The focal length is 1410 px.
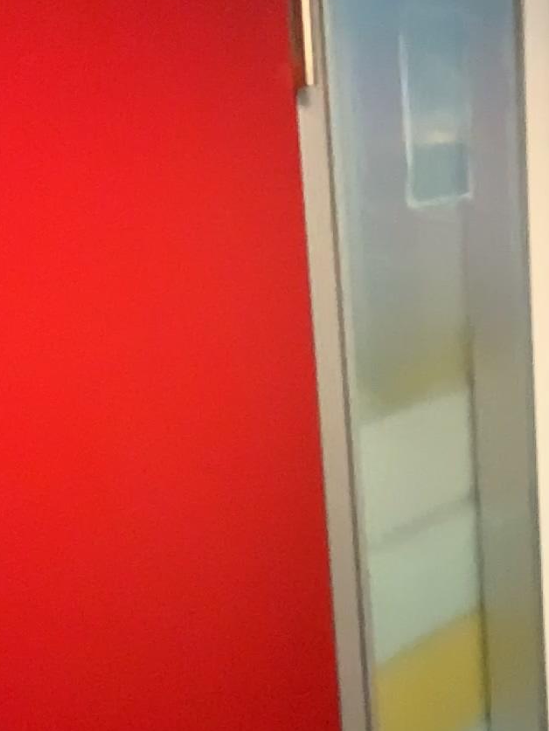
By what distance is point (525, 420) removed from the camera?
2016 millimetres

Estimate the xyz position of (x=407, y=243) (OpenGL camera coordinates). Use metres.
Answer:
(0.19, 0.17, -1.99)

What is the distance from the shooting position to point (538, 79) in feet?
6.54

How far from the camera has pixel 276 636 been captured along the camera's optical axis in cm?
157

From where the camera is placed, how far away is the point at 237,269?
4.87 ft

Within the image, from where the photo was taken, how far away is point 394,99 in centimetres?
200

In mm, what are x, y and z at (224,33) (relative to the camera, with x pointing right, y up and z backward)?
(-51, 337, -1448)

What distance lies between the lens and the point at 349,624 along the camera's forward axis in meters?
1.69

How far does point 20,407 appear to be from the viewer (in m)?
1.25

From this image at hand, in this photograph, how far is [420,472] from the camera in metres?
1.97

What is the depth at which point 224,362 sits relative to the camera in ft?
4.83
